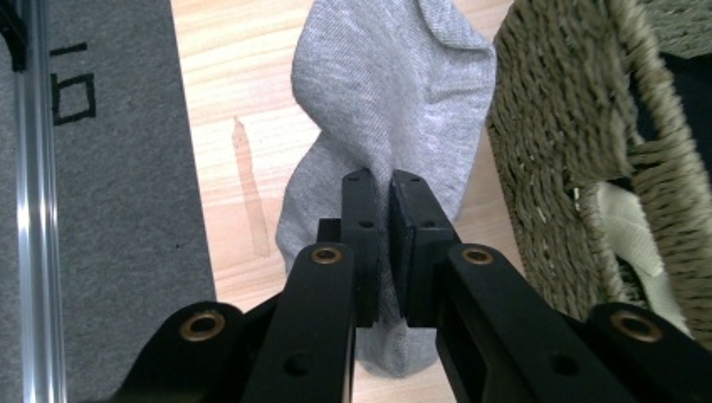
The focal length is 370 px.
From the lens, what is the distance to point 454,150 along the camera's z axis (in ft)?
0.43

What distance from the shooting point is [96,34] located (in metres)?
0.95

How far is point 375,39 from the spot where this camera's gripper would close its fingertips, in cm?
5.2

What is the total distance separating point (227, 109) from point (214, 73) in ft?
0.09

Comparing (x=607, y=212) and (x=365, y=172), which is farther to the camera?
(x=607, y=212)

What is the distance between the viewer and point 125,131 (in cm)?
90.0

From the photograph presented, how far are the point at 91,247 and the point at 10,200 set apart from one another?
244mm

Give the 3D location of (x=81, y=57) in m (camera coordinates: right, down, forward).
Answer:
(-0.714, -0.374, 0.939)

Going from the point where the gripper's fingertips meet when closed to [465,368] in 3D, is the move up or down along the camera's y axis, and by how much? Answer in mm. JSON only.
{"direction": "down", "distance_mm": 31}

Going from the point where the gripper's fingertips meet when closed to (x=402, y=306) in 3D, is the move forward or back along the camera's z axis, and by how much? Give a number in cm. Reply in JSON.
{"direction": "back", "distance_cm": 2.1}

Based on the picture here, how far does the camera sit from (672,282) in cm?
10.7

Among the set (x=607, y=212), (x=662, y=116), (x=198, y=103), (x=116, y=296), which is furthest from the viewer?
(x=116, y=296)

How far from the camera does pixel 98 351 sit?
2.685 ft

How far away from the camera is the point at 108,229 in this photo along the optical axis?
863 mm

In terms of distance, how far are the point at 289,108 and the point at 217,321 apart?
18.8 cm

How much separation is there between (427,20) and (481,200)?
0.406 feet

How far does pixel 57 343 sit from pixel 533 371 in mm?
1092

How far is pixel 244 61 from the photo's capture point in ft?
0.78

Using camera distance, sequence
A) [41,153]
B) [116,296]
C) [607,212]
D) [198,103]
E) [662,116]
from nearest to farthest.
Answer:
[662,116]
[607,212]
[198,103]
[116,296]
[41,153]

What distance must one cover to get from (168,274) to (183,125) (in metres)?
0.36

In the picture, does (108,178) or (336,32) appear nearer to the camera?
(336,32)

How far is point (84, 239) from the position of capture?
2.830 feet

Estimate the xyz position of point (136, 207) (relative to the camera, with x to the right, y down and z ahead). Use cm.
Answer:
(-52.5, 1.3, 86.8)

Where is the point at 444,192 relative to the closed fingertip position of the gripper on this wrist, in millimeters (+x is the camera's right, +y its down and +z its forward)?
(22, -5, 20)

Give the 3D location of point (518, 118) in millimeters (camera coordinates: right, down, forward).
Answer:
(81, -42, 183)

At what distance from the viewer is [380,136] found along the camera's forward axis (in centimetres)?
10.9

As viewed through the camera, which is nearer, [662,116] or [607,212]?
[662,116]
